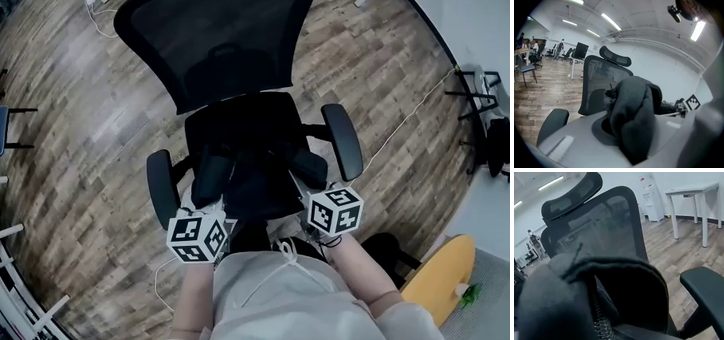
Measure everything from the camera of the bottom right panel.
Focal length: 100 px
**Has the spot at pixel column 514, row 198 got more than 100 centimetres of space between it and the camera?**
Yep

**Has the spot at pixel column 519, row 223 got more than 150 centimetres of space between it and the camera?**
Yep

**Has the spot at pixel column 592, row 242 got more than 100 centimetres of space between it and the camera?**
Nope

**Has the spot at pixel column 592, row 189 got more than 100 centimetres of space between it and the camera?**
Nope

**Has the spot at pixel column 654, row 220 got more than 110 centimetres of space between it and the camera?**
Yep

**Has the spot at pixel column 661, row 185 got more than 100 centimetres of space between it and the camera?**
Yep

